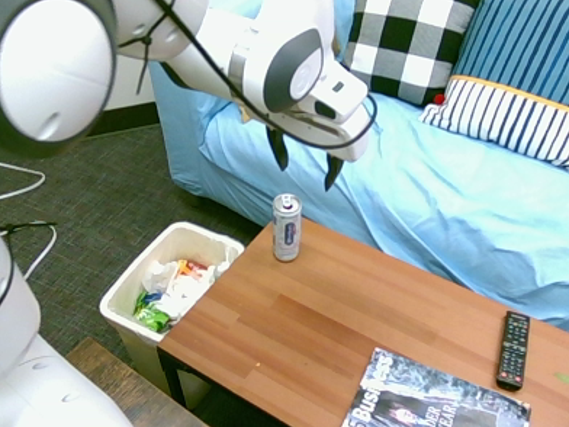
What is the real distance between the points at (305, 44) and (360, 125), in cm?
16.3
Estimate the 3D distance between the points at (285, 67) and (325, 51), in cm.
11.3
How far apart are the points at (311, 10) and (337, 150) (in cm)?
20.7
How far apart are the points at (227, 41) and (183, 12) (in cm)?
21.7
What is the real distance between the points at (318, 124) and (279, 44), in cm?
18.7
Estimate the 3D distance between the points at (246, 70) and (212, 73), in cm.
4.5
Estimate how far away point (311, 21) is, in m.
0.650
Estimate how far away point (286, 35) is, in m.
0.625
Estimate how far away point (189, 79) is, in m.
0.673
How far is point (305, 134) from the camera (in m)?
0.819
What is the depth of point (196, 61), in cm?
65.2
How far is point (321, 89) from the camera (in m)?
0.736
